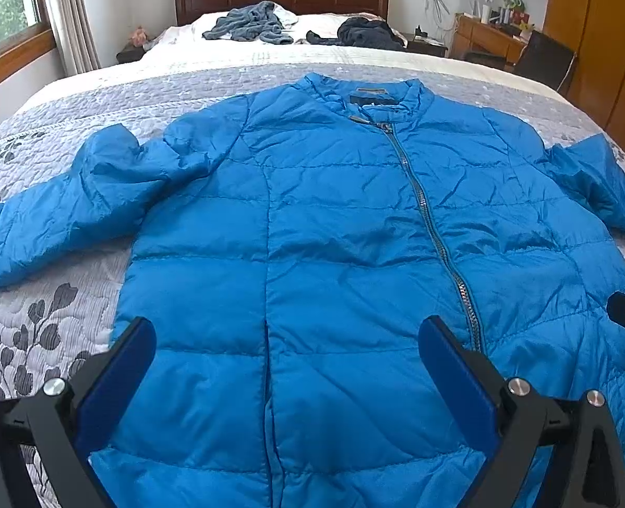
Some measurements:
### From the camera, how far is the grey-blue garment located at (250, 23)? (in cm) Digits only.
175.1

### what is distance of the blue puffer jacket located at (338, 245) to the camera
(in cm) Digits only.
21.8

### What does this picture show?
A blue quilted jacket is laid out on a bed in a bedroom, with a robot gripper's fingers in the foreground and other clothes near the headboard.

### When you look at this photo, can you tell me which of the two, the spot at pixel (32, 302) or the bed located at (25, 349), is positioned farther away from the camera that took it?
spot at pixel (32, 302)

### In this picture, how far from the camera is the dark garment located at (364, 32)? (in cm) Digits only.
71.4

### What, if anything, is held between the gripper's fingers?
The gripper's fingers are open and not holding anything.

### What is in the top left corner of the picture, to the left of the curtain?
A window

